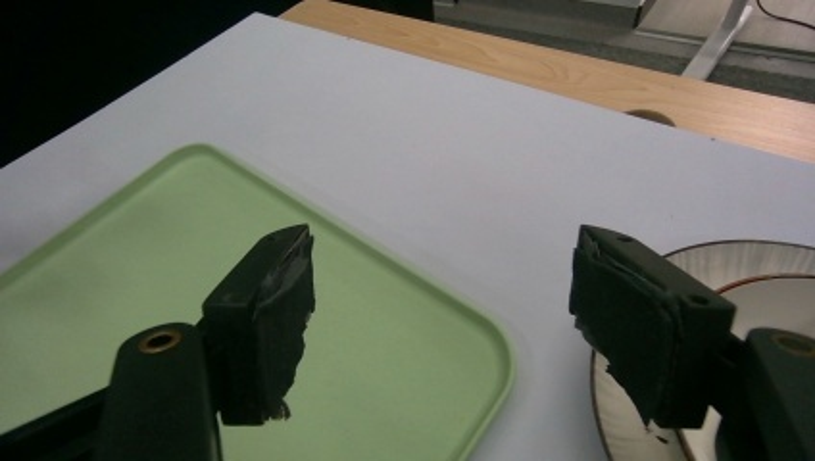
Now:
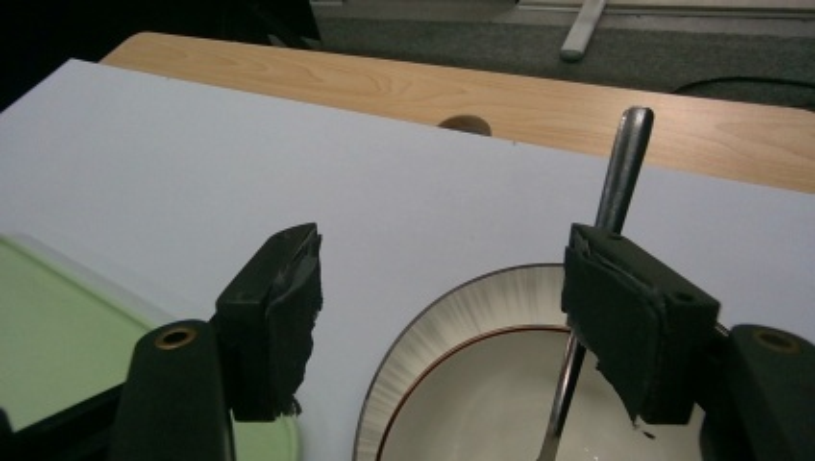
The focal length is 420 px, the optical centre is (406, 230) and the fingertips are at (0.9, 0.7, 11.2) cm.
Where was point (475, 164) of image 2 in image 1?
[671, 152]
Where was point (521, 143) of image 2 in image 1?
[721, 139]
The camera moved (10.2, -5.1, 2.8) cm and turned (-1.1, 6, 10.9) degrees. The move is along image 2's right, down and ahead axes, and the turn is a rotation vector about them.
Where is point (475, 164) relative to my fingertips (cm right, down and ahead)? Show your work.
Match in image 1: (671, 152)
Lens distortion: small
Corrected for the turn = (671, 152) rotated by (1.1, -6, -10.9) degrees = (596, 106)
Disparity in x = 596 - 475 = 121 px
Pixels from centre = 596 - 406 = 190 px
Depth = (focal length · move right - pixels from centre · move ahead) / disparity = (420 · 10.2 - 190 · 2.8) / 121 = (4284 - 532) / 121 = 3752 / 121 = 31.0 cm
Right of the camera = (x - centre x) · depth / focal length = (475 - 406) · 31.0 / 420 = 5.1 cm
Down from the camera = (y - centre y) · depth / focal length = (164 - 230) · 31.0 / 420 = -4.9 cm
Offset = (right, down, depth) - fingertips = (5.1, -4.9, 31.0) - (0.9, 0.7, 11.2) = (4.2, -5.6, 19.8) cm
Between the fingers? no
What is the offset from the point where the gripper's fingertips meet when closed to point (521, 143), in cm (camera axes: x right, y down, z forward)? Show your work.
Match in image 1: (721, 139)
Lens distortion: small
Corrected for the turn = (721, 139) rotated by (1.1, -6, -10.9) degrees = (637, 86)
Disparity in x = 637 - 521 = 116 px
Pixels from centre = 637 - 406 = 231 px
Depth = (focal length · move right - pixels from centre · move ahead) / disparity = (420 · 10.2 - 231 · 2.8) / 116 = (4284 - 646.8) / 116 = 3637.2 / 116 = 31.4 cm
Right of the camera = (x - centre x) · depth / focal length = (521 - 406) · 31.4 / 420 = 8.6 cm
Down from the camera = (y - centre y) · depth / focal length = (143 - 230) · 31.4 / 420 = -6.5 cm
Offset = (right, down, depth) - fingertips = (8.6, -6.5, 31.4) - (0.9, 0.7, 11.2) = (7.7, -7.2, 20.2) cm
Between the fingers? no
